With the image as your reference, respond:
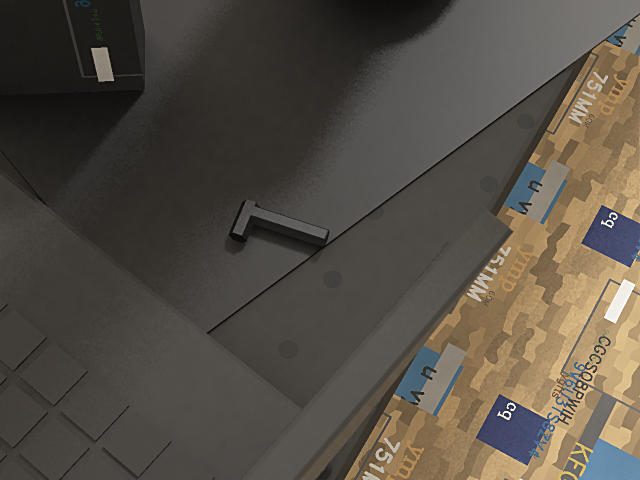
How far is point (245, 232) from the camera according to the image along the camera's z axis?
50.3cm

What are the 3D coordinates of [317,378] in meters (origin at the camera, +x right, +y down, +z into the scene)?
(-0.001, 0.048, 0.486)

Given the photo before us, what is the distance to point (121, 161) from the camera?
1.708ft

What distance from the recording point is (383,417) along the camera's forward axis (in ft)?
4.068

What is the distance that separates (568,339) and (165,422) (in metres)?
0.856

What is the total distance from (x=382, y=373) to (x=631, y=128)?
1.160 m

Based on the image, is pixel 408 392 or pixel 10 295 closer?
pixel 10 295

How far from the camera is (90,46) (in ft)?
1.659

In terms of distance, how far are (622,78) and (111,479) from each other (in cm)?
104.1

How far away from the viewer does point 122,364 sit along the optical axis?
474mm

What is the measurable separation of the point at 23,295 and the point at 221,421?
83 millimetres

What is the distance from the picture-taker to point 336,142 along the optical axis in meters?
0.526

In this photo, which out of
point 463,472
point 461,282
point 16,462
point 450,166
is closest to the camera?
point 461,282

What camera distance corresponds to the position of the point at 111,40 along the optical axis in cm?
50.3

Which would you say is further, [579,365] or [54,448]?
[579,365]

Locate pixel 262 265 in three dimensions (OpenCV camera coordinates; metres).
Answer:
(-0.021, 0.009, 0.503)

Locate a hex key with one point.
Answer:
[274, 223]

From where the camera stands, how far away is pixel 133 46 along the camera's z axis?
0.507m
